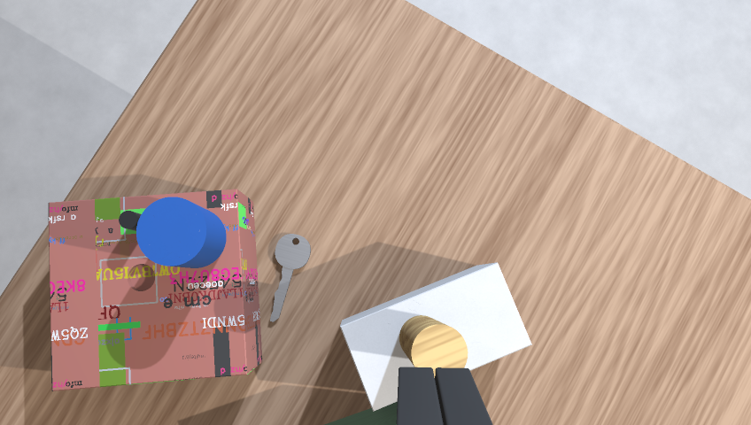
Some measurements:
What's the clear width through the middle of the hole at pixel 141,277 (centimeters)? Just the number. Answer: 1.3
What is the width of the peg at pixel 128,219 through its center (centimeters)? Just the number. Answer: 0.8
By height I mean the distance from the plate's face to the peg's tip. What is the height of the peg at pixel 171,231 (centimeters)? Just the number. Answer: 4.0
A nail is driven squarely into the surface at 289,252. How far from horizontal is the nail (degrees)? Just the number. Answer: 90
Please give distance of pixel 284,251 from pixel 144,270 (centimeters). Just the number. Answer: 7.7
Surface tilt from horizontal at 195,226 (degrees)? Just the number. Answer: 0
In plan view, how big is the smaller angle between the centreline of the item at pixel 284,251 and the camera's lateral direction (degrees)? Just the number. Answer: 74
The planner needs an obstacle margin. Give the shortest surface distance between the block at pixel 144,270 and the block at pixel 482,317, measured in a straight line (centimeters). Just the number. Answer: 4.6
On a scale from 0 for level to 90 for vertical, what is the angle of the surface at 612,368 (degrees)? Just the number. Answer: 0
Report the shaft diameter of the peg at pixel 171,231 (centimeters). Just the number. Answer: 3.0
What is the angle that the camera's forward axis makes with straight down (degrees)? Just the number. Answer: 7
